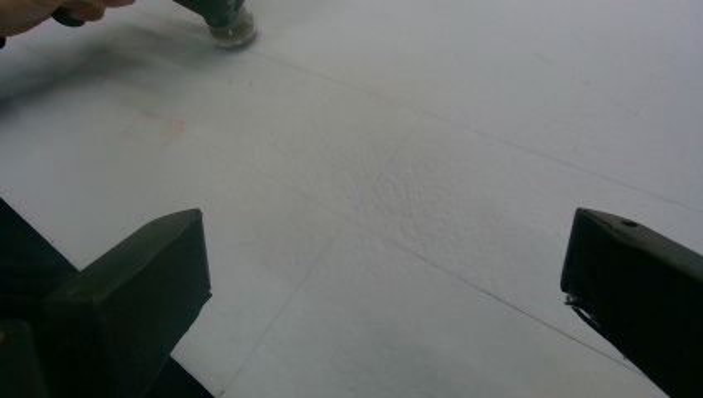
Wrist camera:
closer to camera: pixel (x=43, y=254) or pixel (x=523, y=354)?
Pixel (x=523, y=354)
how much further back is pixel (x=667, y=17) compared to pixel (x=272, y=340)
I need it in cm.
7.8 centimetres
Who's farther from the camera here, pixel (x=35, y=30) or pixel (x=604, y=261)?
Pixel (x=35, y=30)
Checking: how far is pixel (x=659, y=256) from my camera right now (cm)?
6.7 centimetres
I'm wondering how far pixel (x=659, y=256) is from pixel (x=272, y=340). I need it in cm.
15.9 centimetres
